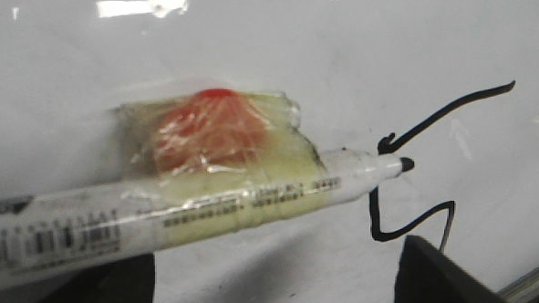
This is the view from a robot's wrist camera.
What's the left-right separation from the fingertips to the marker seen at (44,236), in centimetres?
Something like 4.2 cm to the left.

